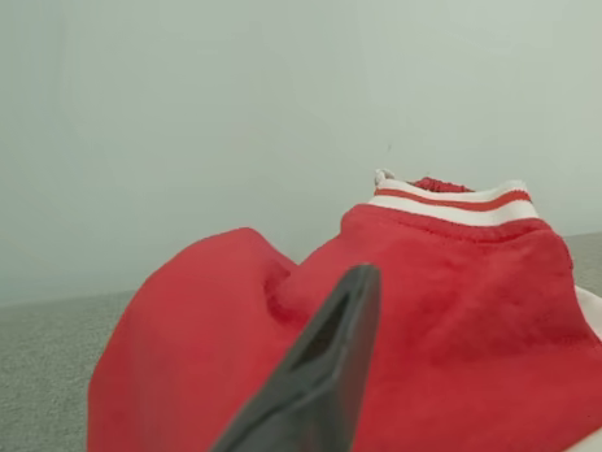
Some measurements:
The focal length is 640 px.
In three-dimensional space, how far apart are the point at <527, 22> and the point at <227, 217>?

30.7 centimeters or so.

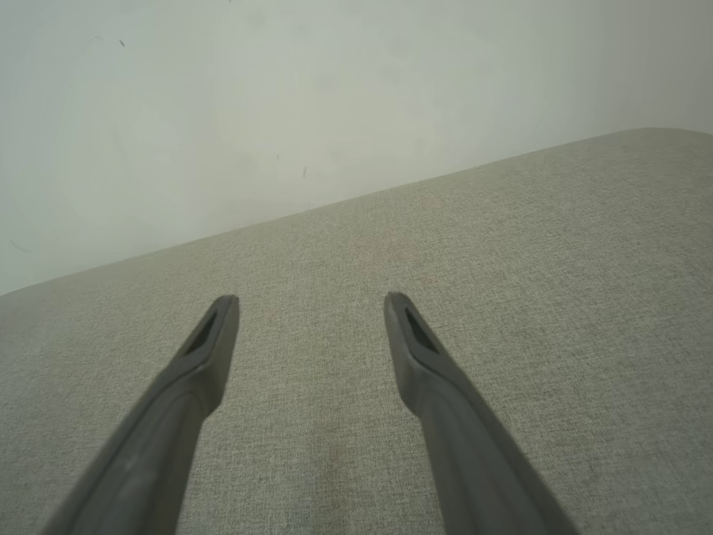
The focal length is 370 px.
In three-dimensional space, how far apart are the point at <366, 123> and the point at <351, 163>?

5.9 centimeters or so.

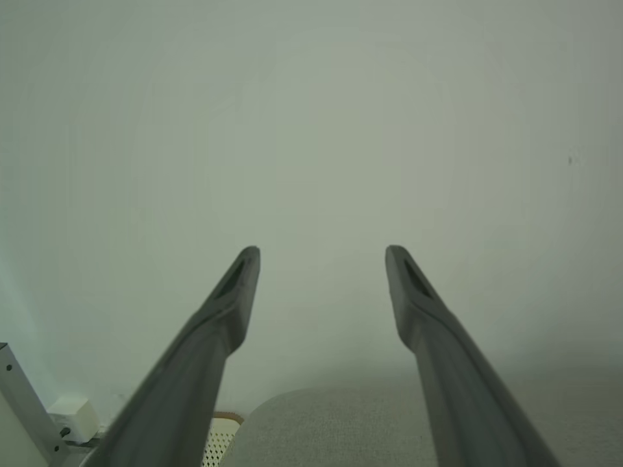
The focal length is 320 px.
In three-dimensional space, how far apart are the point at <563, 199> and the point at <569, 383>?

27.3 centimeters or so.

